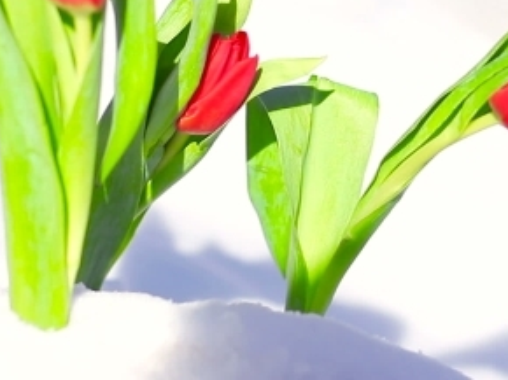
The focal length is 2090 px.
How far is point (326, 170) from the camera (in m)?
0.846
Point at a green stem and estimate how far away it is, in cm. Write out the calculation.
Location: (373, 219)
Edge pixels: (295, 310), (489, 114)
Span in the image = sqrt((489 - 295)^2 + (310 - 114)^2) = 276 px
Real span ≈ 11.1 cm
Distance = focal length * real span / span in the image = 2090 * 11.1 / 276 = 84.1 cm
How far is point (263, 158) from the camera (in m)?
0.866
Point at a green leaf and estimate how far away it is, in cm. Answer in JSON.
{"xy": [494, 76], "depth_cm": 78.9}
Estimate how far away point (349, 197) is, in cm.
84.8
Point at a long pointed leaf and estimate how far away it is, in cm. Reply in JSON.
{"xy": [18, 153], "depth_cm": 75.4}
